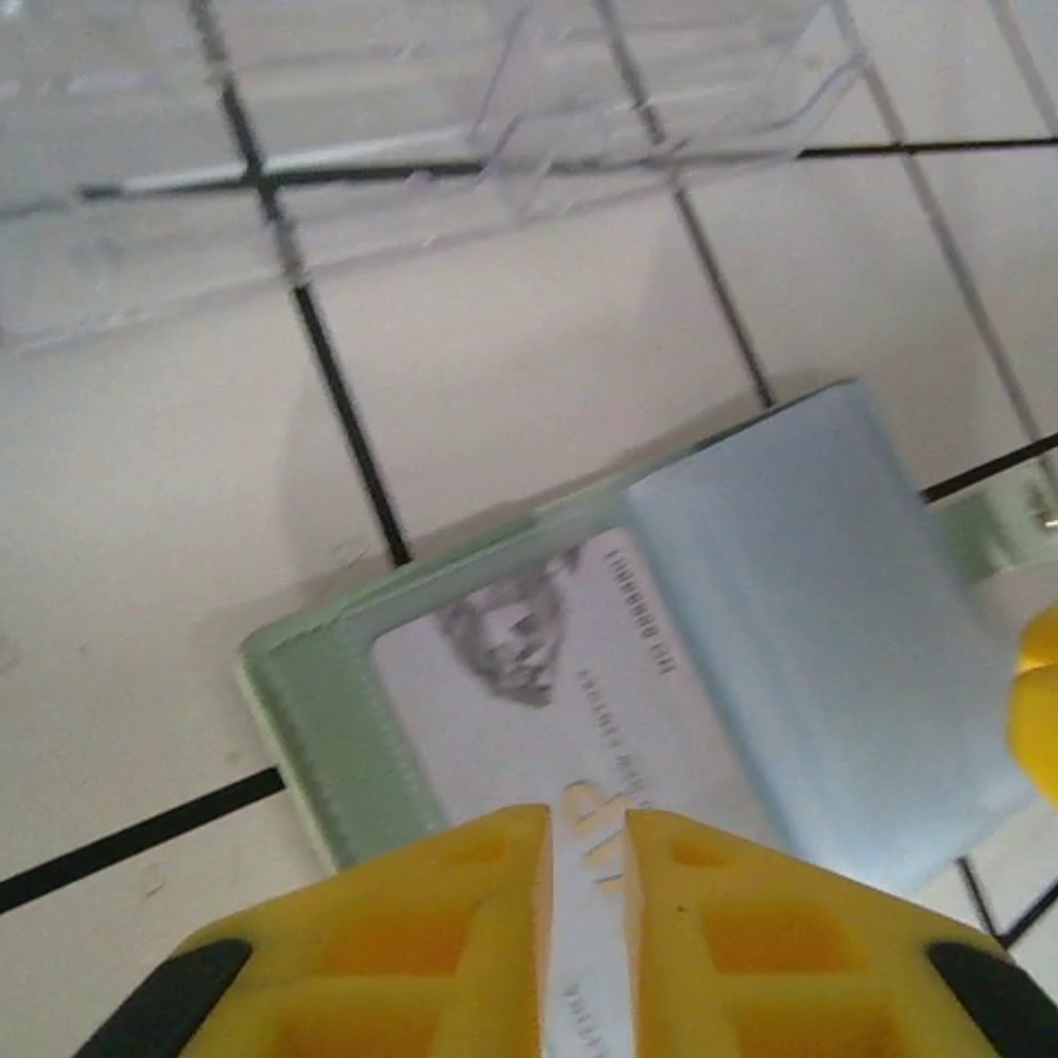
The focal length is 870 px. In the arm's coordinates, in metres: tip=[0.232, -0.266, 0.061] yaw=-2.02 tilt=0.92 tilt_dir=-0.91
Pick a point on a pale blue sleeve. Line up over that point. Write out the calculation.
Pale blue sleeve: pixel (821, 640)
Where the gripper would land: (411, 845)
Error right in the picture ~ 0.080 m
Error up in the picture ~ 0.040 m
Picture right, in the arm's axes = (cos(yaw), sin(yaw)) = (cos(-2.02), sin(-2.02)) = (-0.434, -0.901)
Picture up, in the arm's axes = (-sin(yaw), cos(yaw)) = (0.901, -0.434)
Move = error right * picture right + error up * picture up = 0.080 * (-0.434, -0.901) + 0.040 * (0.901, -0.434) = (0.001, -0.089) m
Goal = tip + move = (0.232, -0.266) + (0.001, -0.089) = (0.233, -0.355) m
Length of the move = sqrt(0.001**2 + (-0.089)**2) = 0.089 m
Lined up already (within 0.02 m)? 0.089 >= 0.02, so no
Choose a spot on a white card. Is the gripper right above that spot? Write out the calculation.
White card: pixel (534, 684)
Where the gripper would land: (411, 845)
Error right in the picture ~ 0.017 m
Error up in the picture ~ 0.026 m
Picture right, in the arm's axes = (cos(yaw), sin(yaw)) = (cos(-2.02), sin(-2.02)) = (-0.434, -0.901)
Picture up, in the arm's axes = (-sin(yaw), cos(yaw)) = (0.901, -0.434)
Move = error right * picture right + error up * picture up = 0.017 * (-0.434, -0.901) + 0.026 * (0.901, -0.434) = (0.016, -0.027) m
Goal = tip + move = (0.232, -0.266) + (0.016, -0.027) = (0.248, -0.293) m
Length of the move = sqrt(0.016**2 + (-0.027)**2) = 0.031 m
Lined up (within 0.02 m)? 0.031 >= 0.02, so no
